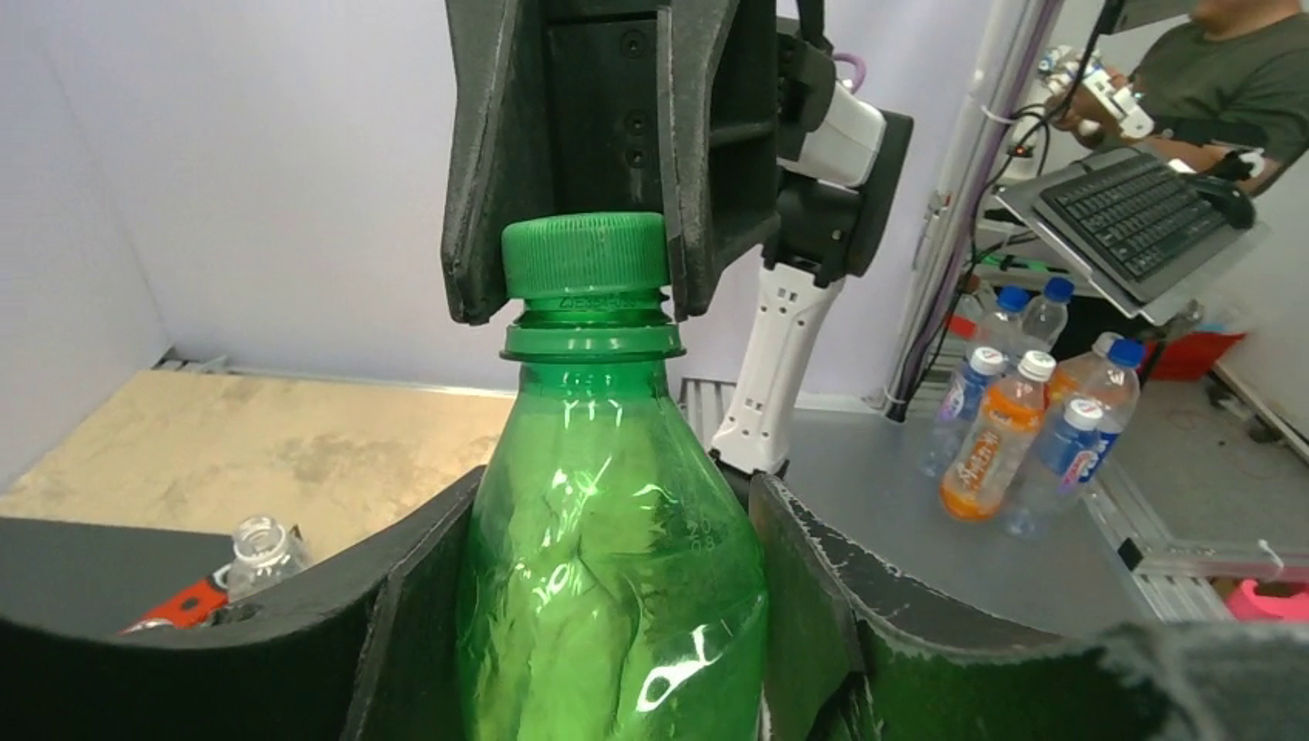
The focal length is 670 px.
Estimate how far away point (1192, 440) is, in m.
2.30
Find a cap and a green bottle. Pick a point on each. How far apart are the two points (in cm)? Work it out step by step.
Cap: pixel (579, 253), depth ≈ 10.5 cm
Green bottle: pixel (612, 582), depth ≈ 10.2 cm
Difference across the image ≈ 5.1 cm
Depth difference = 10.5 - 10.2 = 0.3 cm
Straight-line distance = √(difference across the image² + depth difference²) = √(5.1² + 0.3²) = 5.1 cm
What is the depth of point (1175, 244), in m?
0.71
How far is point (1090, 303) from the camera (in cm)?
82.8
